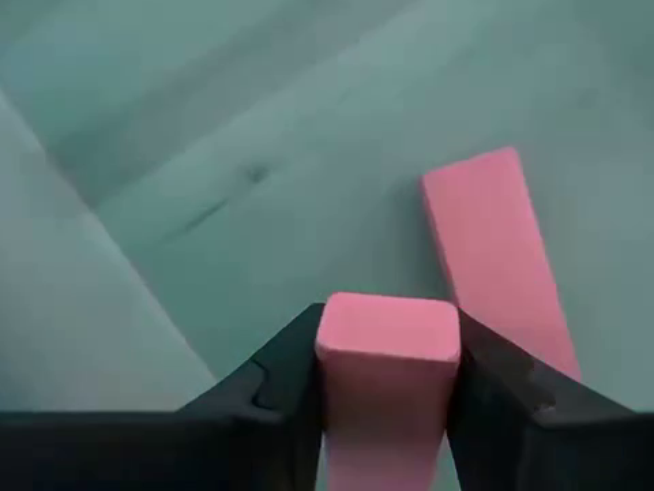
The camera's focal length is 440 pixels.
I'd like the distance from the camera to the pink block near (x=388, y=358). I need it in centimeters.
7.7 centimeters
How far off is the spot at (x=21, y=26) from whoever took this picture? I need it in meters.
0.140 meters
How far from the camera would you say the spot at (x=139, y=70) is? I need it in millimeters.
136 millimeters
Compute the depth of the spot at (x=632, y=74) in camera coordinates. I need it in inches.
4.5 inches
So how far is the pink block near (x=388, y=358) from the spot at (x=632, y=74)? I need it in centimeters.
10.4 centimeters
